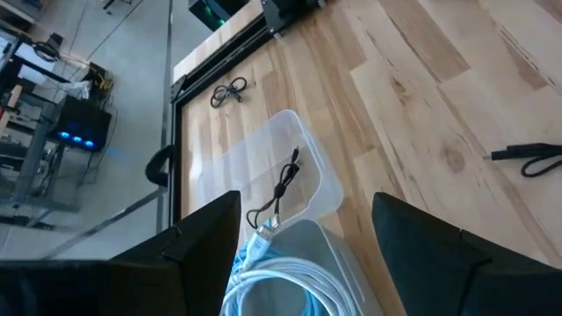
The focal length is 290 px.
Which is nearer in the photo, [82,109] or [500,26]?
[500,26]

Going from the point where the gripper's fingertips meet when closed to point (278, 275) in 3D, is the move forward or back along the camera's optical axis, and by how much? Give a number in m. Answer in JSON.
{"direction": "forward", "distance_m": 0.174}

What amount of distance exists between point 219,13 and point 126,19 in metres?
3.781

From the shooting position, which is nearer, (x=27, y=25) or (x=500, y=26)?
(x=500, y=26)

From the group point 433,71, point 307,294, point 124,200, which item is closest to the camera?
point 307,294

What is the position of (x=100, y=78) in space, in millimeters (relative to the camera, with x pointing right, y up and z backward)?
(-2560, 1151, -3953)

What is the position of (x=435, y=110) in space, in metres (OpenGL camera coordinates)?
(0.190, 0.063, -0.354)

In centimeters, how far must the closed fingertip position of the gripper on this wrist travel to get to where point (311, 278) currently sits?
19.5

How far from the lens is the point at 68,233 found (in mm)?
2996

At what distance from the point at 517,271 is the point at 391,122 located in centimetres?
35.6

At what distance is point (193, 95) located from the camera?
27.76 inches

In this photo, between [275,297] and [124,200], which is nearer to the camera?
[275,297]

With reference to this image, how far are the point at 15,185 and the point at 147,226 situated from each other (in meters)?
1.743

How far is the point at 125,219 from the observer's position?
241.5cm

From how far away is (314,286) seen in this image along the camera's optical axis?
27.2 centimetres

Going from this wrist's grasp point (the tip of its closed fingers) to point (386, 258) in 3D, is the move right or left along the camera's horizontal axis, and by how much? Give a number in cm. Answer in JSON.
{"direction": "right", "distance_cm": 2.4}

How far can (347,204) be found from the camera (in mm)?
379

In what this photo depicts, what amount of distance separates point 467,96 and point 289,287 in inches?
12.93

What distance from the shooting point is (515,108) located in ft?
0.999

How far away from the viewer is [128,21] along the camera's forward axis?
4.390 meters

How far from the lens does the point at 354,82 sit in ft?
1.453

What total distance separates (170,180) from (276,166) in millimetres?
272

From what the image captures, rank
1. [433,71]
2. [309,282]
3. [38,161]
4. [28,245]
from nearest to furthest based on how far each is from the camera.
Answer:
[309,282], [433,71], [38,161], [28,245]

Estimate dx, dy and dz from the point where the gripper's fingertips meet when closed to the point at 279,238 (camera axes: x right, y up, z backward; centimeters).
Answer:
(-1.4, -6.9, -21.3)

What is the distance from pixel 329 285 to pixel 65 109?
12.102 ft

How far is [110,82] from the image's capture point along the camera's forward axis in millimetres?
3911

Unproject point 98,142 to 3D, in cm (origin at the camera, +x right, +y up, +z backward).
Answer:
(-211.0, 20.5, -323.1)
